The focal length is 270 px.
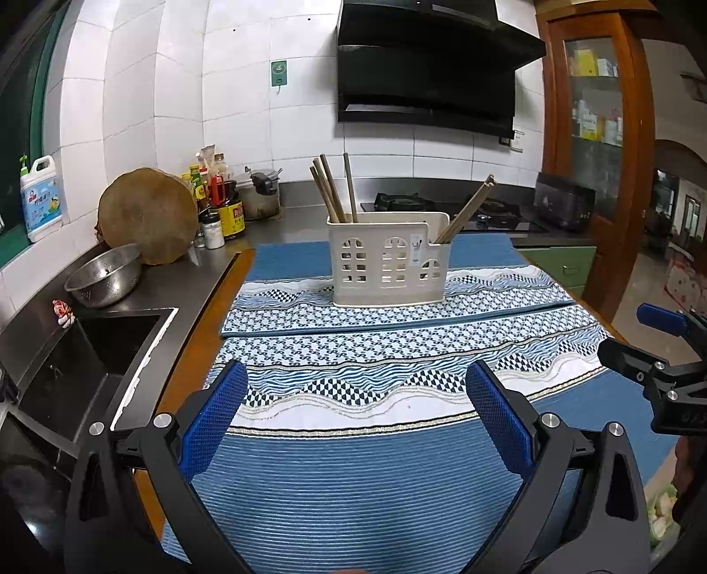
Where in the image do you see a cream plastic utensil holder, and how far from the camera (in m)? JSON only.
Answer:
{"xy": [389, 261], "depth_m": 0.410}

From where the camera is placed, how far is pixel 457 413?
10.54 inches

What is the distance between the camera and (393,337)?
38.5 cm

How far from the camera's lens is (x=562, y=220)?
96.4 cm

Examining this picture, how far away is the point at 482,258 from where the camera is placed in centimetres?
60.2

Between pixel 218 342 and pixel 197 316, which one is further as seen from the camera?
pixel 197 316

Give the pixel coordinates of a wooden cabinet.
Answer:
(592,133)

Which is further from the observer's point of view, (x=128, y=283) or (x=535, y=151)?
(x=535, y=151)

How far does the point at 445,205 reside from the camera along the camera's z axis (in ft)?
3.927

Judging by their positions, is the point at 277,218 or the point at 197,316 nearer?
the point at 197,316

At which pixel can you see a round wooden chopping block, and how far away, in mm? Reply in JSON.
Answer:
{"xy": [148, 217], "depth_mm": 601}

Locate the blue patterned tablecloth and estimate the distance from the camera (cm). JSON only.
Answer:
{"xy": [354, 477], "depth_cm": 21.0}

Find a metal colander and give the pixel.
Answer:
(104, 274)

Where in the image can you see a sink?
[89, 349]

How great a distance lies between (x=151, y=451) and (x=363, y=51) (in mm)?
1295

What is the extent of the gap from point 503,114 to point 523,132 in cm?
23.8

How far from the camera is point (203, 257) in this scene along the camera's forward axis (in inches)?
28.20

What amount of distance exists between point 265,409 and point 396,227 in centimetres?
29.7

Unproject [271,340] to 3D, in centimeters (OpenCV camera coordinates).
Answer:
(-12.6, 8.1, 38.3)

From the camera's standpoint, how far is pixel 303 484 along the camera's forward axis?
202mm

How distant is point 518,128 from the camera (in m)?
1.126

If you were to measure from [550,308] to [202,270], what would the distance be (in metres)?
0.817

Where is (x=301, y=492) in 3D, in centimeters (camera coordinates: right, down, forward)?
(-5.1, 19.1, 19.4)
